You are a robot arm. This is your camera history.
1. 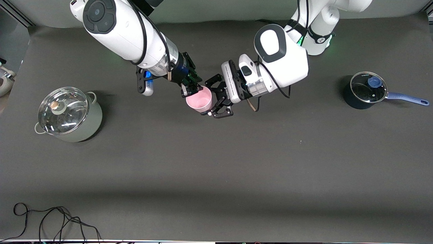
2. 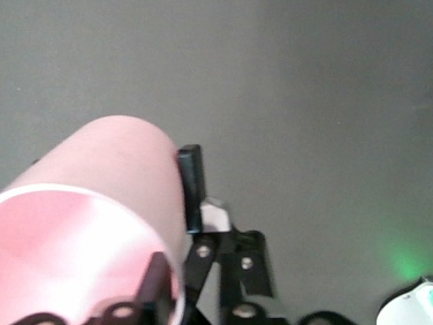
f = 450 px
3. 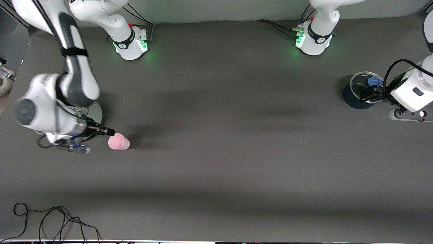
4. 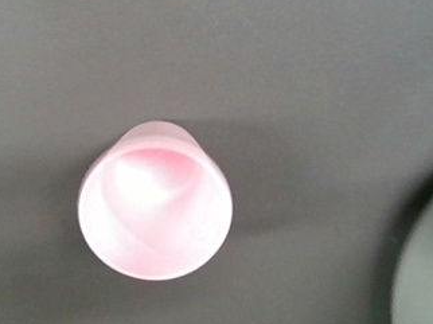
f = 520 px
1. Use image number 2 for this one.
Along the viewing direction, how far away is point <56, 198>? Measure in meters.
The camera is 0.204 m from point <56, 198>.
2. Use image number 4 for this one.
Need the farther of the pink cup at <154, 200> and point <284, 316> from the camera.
Point <284, 316>, I'd say.
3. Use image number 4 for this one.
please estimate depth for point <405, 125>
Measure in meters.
0.348 m or so.
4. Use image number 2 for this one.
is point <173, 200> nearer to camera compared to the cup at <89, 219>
Yes
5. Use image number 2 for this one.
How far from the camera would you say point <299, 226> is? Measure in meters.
Looks like 0.716 m.
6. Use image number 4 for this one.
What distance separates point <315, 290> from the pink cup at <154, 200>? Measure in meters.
Around 0.139 m, point to point.
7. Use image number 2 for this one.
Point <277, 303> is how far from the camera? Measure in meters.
Approximately 0.134 m.
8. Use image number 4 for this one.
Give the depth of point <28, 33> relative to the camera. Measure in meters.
I'd say 0.307 m.
